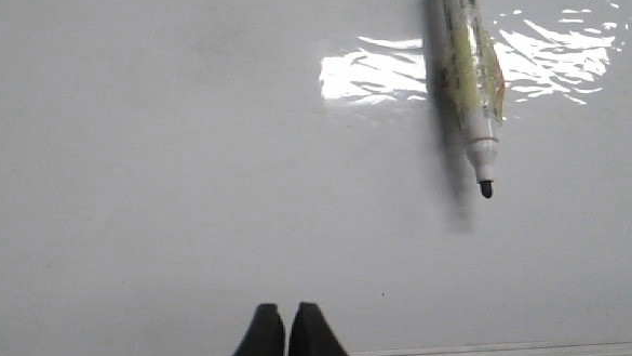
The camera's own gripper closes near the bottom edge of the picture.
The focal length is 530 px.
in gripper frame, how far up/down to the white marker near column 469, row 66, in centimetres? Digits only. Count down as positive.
-3.9
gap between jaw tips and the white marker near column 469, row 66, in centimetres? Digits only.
17.6
